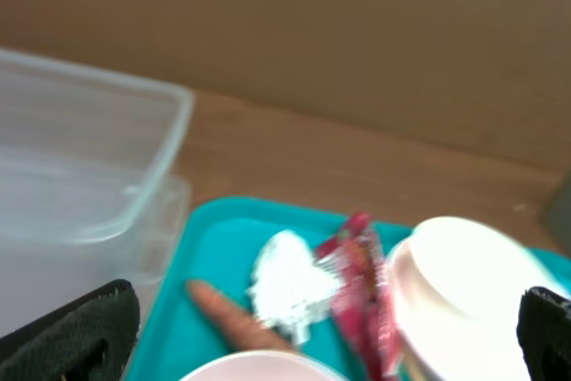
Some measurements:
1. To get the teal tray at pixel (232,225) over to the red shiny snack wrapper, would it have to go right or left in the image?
right
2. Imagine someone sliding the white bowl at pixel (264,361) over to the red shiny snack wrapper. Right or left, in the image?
right
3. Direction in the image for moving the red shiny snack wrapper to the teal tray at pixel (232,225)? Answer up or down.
up
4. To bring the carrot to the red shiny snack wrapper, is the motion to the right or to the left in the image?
right
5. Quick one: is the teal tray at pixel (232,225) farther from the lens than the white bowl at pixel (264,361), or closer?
farther
